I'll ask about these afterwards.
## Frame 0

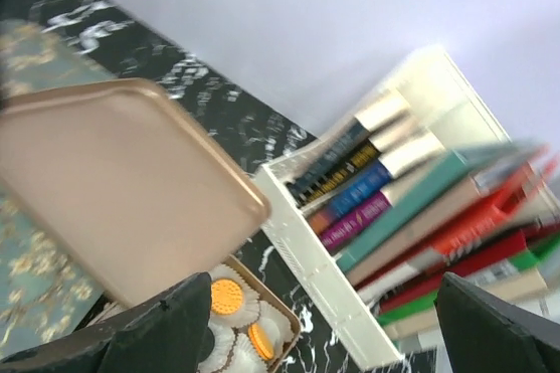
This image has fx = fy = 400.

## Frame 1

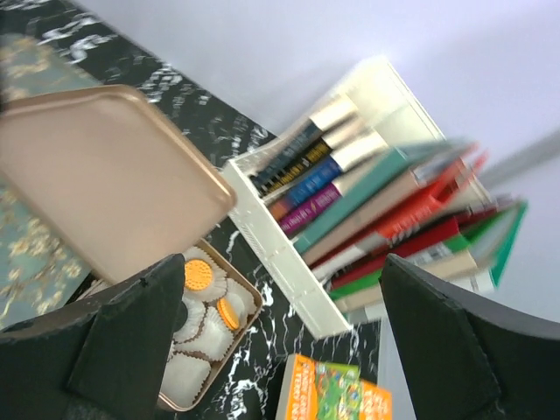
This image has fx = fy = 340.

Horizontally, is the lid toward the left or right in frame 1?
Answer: left
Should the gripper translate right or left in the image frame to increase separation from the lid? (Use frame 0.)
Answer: right
